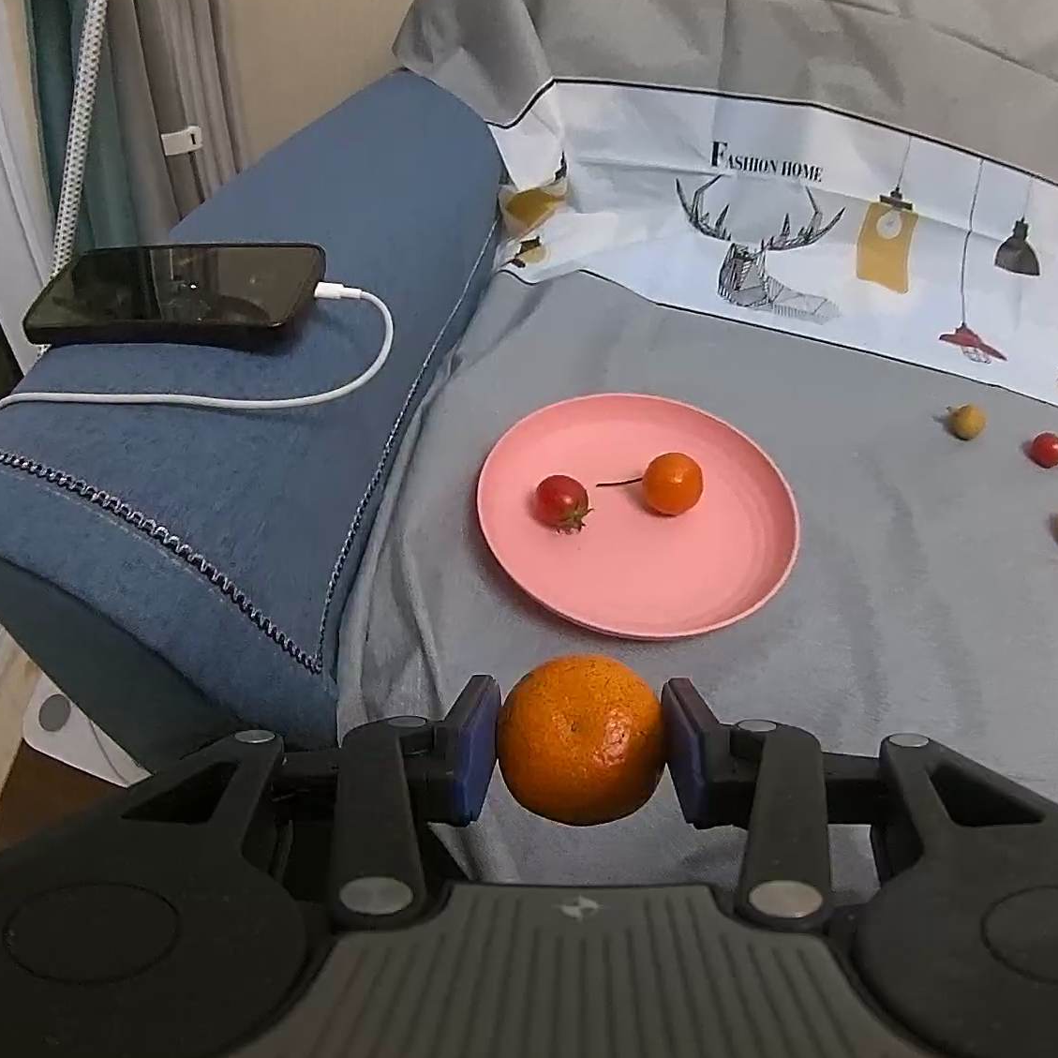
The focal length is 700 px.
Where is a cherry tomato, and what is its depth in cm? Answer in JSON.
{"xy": [558, 496], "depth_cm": 42.1}
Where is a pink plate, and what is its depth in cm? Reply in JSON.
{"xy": [637, 572], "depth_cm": 41.7}
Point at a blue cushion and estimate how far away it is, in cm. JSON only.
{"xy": [200, 538], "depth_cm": 24.7}
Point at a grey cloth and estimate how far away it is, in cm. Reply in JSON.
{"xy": [933, 606], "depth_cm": 42.1}
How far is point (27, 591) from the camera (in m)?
0.213
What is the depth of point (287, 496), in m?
0.296
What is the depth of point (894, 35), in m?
0.541
